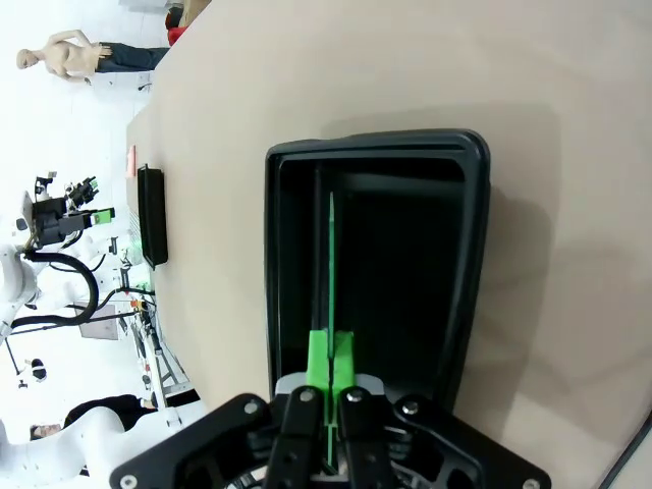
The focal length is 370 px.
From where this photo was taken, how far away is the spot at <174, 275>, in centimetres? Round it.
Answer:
Around 58cm.
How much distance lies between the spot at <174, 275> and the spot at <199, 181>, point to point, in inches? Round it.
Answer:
Around 9in.
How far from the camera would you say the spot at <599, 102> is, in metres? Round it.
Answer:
Around 0.09m.
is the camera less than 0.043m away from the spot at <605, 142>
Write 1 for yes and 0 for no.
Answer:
0
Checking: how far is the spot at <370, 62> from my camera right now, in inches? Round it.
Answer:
Around 7in.
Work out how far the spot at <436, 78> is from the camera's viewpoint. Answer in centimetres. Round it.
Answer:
Around 14cm.
